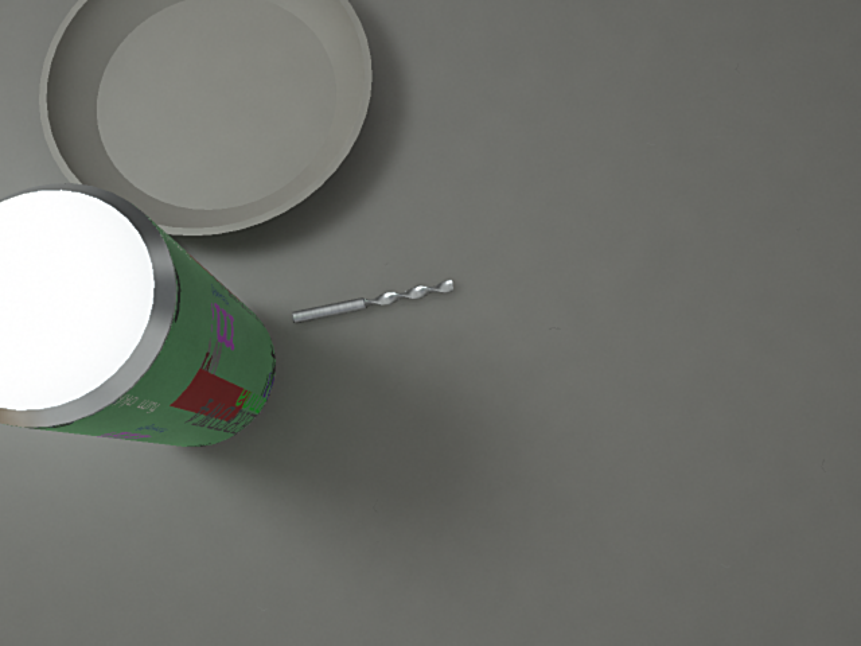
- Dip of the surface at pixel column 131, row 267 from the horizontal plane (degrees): 0
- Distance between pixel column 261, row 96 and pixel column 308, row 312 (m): 0.110
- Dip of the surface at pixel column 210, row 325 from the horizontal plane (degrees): 90
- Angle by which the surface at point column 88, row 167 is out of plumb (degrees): 45
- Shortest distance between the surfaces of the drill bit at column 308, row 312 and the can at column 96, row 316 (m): 0.012
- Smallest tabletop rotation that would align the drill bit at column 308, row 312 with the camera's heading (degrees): 79
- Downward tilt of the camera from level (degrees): 77
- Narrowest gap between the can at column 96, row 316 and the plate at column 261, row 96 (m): 0.022
